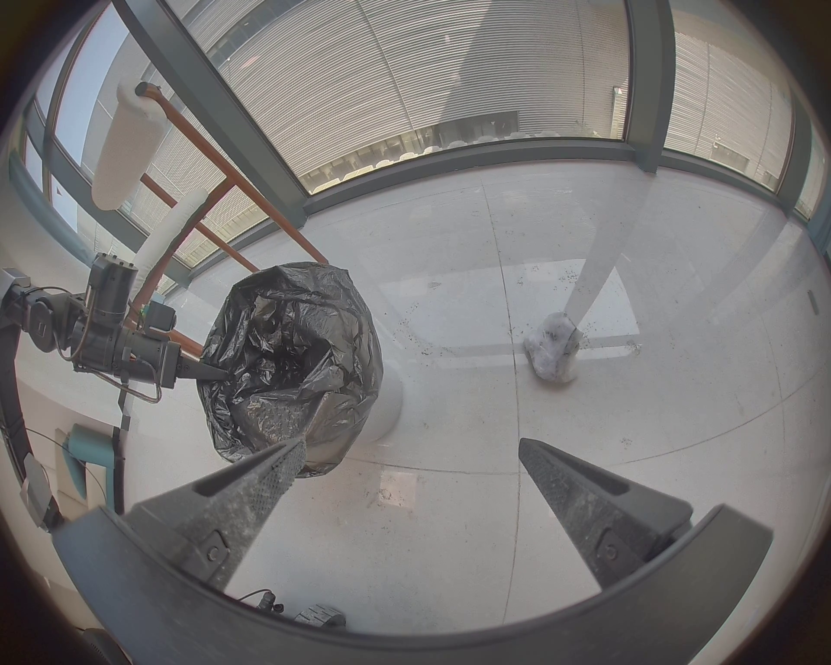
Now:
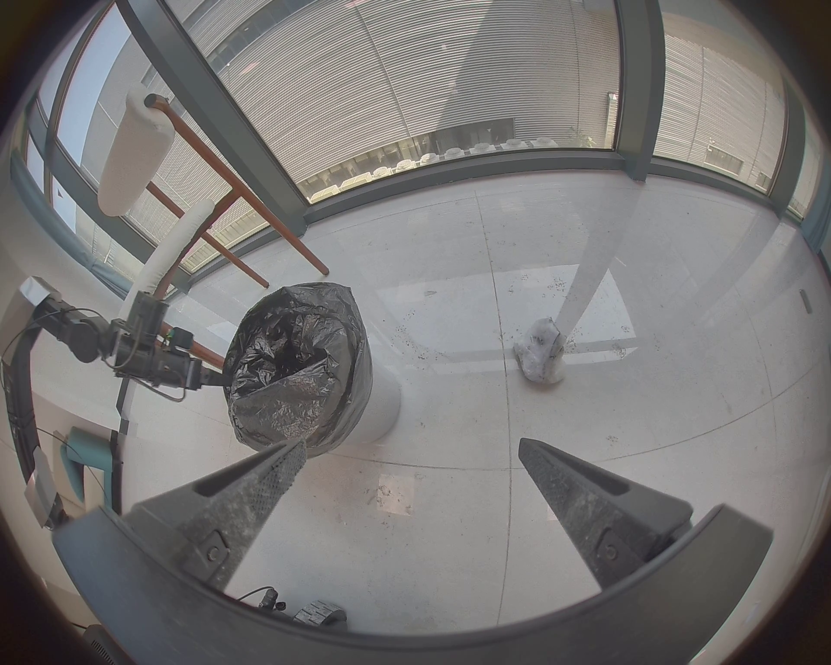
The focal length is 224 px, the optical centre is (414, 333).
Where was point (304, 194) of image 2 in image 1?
[305, 186]
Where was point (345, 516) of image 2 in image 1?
[344, 519]
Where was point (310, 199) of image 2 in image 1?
[311, 191]
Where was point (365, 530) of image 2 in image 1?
[364, 534]
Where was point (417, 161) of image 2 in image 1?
[420, 153]
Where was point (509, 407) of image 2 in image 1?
[519, 407]
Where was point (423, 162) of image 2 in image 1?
[426, 152]
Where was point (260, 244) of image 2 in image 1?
[259, 237]
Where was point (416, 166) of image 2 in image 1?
[419, 155]
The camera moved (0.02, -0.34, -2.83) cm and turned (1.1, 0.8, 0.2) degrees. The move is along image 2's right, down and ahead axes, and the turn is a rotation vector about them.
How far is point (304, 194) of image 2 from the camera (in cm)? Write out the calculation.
Match in image 1: (305, 186)
Lens distortion: too large to triangulate
Estimated depth ≈ 81.7 cm
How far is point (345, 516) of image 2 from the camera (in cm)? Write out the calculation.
Match in image 1: (344, 519)
Lens distortion: too large to triangulate
Estimated depth ≈ 37.8 cm
